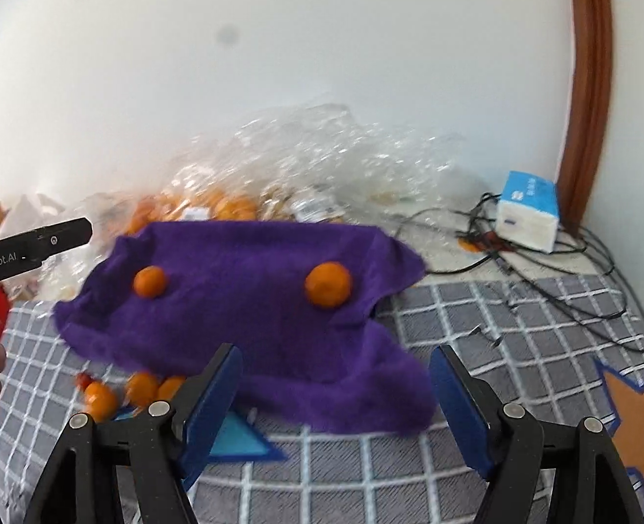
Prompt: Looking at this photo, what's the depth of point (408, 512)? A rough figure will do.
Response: 14 centimeters

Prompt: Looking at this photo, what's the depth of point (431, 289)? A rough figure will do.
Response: 30 centimeters

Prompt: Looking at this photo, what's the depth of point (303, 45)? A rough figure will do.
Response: 36 centimeters

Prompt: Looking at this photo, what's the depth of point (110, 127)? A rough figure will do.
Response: 43 centimeters

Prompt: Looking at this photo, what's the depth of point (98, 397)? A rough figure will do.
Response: 19 centimeters

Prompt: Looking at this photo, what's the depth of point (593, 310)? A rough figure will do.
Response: 24 centimeters

